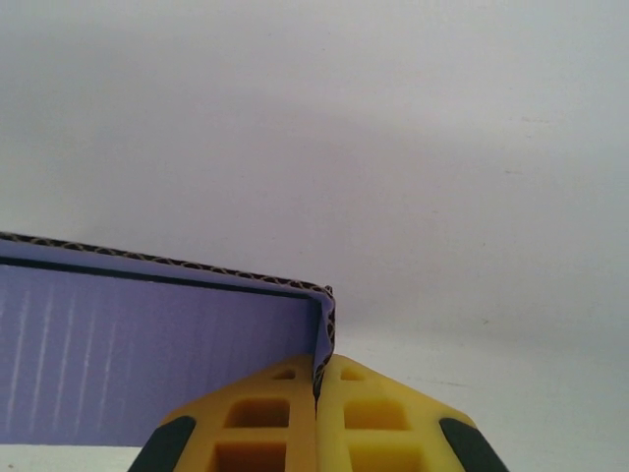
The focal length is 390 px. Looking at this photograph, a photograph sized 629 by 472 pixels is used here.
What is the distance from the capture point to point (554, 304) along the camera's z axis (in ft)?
0.615

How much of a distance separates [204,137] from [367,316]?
0.142 metres

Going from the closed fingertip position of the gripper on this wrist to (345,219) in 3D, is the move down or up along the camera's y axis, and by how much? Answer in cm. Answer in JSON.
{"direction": "up", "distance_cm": 4.4}

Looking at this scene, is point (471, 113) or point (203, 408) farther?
point (471, 113)

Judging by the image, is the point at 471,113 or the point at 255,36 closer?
the point at 471,113

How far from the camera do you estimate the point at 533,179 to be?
0.203 m

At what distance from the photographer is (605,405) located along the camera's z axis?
17.5 centimetres

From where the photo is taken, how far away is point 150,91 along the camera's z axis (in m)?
0.244

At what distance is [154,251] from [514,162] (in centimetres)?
20.6

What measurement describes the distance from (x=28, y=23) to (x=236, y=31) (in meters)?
0.155

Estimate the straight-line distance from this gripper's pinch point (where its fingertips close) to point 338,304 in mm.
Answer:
106

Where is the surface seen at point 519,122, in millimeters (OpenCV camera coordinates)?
(112, -62, 211)

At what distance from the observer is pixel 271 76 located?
236mm

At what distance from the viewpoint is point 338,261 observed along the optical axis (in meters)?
0.205

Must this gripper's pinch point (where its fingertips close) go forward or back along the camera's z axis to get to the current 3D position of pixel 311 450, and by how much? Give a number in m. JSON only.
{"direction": "back", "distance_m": 0.036}

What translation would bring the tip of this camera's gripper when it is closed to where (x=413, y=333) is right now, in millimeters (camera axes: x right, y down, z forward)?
(47, 14, 99)

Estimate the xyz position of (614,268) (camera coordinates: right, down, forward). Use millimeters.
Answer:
(147, 17, 188)

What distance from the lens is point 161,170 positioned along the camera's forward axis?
9.06 inches

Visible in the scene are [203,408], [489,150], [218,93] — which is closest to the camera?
[203,408]

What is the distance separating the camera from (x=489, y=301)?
191mm

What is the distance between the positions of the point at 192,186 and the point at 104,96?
0.302 feet

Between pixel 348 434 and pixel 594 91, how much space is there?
0.779 ft

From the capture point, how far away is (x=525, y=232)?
197 mm

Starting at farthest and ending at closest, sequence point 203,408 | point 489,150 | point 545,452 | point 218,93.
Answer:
point 218,93 > point 489,150 > point 545,452 > point 203,408

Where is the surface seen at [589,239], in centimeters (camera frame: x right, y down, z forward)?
(13.8, 0.2, 19.2)

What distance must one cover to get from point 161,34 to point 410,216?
203 millimetres
